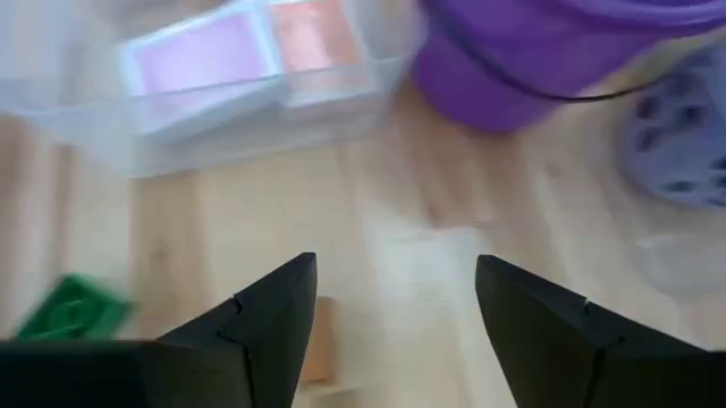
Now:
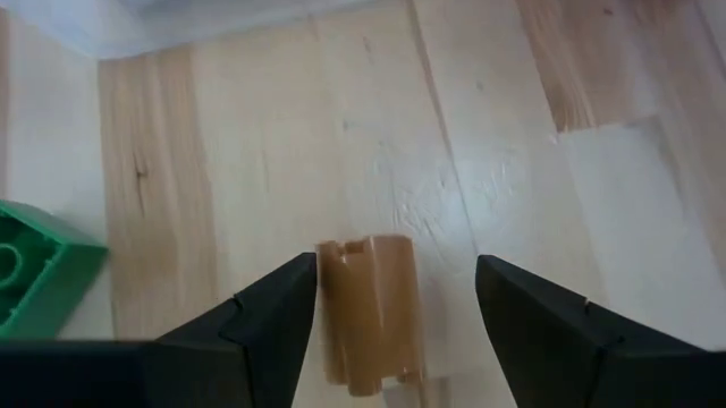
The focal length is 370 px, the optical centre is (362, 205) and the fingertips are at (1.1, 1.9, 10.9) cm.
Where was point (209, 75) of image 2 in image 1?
[208, 191]
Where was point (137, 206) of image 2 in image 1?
[153, 277]
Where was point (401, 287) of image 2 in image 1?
[325, 328]
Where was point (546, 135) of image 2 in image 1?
[424, 231]
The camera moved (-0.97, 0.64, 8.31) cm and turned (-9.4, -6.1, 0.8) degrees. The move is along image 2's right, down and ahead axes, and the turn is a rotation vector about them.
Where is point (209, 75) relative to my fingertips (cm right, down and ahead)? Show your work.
In image 1: (208, 191)
Lens distortion: small
Corrected for the turn = (208, 191) rotated by (9.4, 6.1, -0.8) degrees = (249, 133)
Parallax in y = 133 − 75 = 58 px
Pixels from centre = 133 − 205 = -72 px
Depth = (focal length × move down − pixels from centre × move ahead) ÷ parallax = (370 × 0.64 − (-72) × 8.31) ÷ 58 = (236.8 − (-598.32)) ÷ 58 = 835.12 ÷ 58 = 14.4 cm
Right of the camera = (x − centre x) × depth ÷ focal length = (209 − 362) × 14.4 ÷ 370 = -6.0 cm
Down from the camera = (y − centre y) × depth ÷ focal length = (75 − 205) × 14.4 ÷ 370 = -5.1 cm
From the fingertips = (right, down, depth) − fingertips = (-6.0, -5.1, 14.4) − (1.1, 1.9, 10.9) = (-7.1, -7.0, 3.5) cm
If I closed now, would that point be between the fingertips? no
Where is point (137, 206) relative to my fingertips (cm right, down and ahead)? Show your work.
In image 1: (153, 277)
Lens distortion: small
Corrected for the turn = (153, 277) rotated by (9.4, 6.1, -0.8) degrees = (206, 216)
Parallax in x = 206 − 137 = 69 px
Pixels from centre = 206 − 362 = -156 px
Depth = (focal length × move right − pixels from centre × move ahead) ÷ parallax = (370 × (-0.97) − (-156) × 8.31) ÷ 69 = (-358.9 − (-1296.36)) ÷ 69 = 937.46 ÷ 69 = 13.6 cm
Right of the camera = (x − centre x) × depth ÷ focal length = (137 − 362) × 13.6 ÷ 370 = -8.3 cm
Down from the camera = (y − centre y) × depth ÷ focal length = (206 − 205) × 13.6 ÷ 370 = 0.0 cm
From the fingertips = (right, down, depth) − fingertips = (-8.3, 0.0, 13.6) − (1.1, 1.9, 10.9) = (-9.4, -1.9, 2.7) cm
If I closed now, would that point be between the fingertips? no
